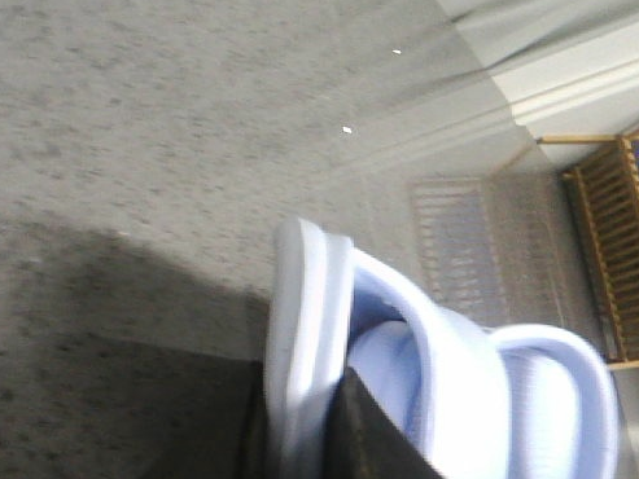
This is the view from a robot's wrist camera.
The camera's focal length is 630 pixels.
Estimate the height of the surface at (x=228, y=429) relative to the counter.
8 cm
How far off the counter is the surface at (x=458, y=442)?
9 cm
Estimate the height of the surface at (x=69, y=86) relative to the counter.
0 cm
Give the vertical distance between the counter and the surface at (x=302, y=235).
9 cm
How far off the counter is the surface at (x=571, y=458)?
10 cm
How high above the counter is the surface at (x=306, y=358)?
9 cm
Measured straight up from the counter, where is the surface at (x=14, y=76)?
0 cm
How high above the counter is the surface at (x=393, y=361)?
7 cm
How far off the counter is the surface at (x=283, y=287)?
8 cm
